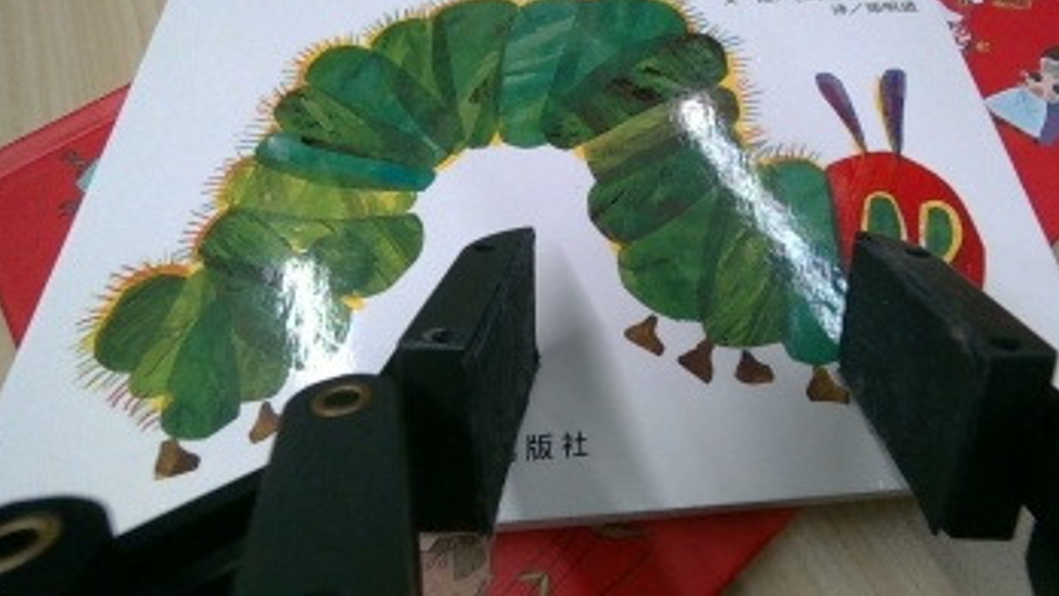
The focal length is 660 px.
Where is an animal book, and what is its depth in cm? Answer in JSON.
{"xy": [695, 107], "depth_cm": 13.6}
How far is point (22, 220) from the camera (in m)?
0.144
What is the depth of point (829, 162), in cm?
12.9
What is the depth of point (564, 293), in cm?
11.5
